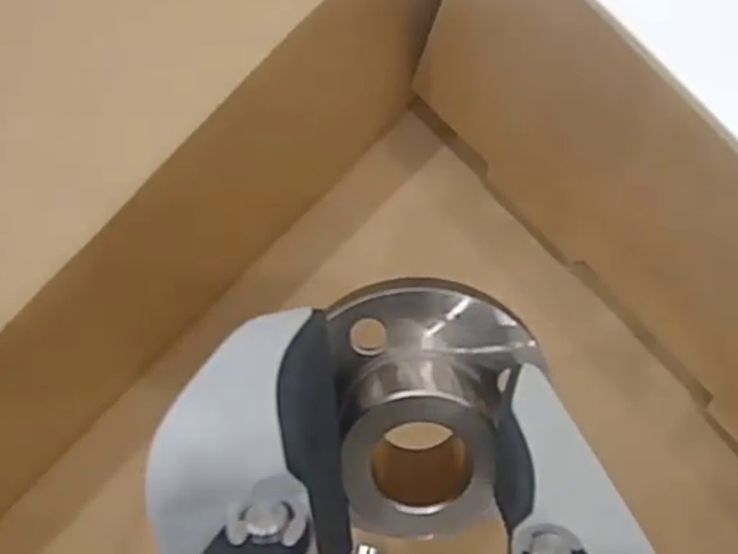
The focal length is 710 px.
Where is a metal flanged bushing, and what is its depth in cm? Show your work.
Location: (427, 357)
Endpoints: (429, 280), (453, 531)
Size in pixels = √((453 − 429)² + (531 − 280)²) = 252 px
Real size ≈ 5.1 cm
Distance from the camera = focal length × real size ÷ size in pixels = 710 × 5.1 ÷ 252 = 14.4 cm
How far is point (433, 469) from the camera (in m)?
0.144
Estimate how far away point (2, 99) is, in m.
0.177
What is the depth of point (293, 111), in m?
0.182
